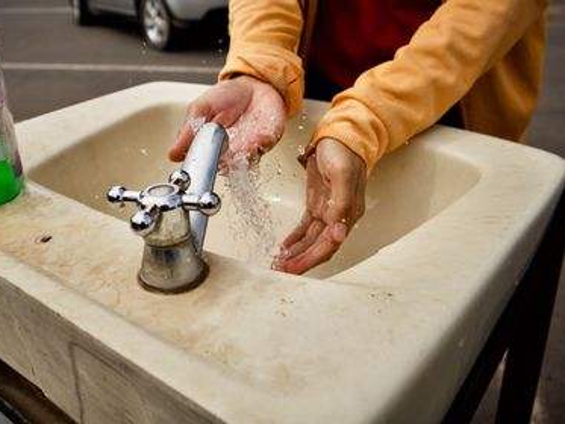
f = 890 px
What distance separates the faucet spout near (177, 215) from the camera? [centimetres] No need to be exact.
75 cm
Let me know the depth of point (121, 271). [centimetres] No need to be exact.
80 cm
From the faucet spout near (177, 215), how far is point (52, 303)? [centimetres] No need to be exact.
13 cm
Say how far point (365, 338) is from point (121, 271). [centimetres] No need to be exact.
23 cm
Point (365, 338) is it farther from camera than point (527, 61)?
No
